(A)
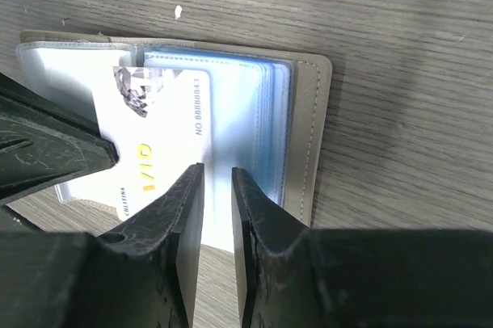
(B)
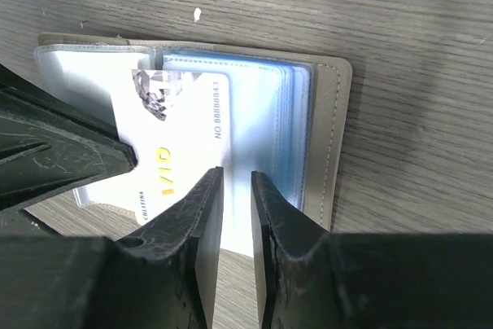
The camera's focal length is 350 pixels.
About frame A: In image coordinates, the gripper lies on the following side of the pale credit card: right.
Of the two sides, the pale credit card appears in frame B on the left.
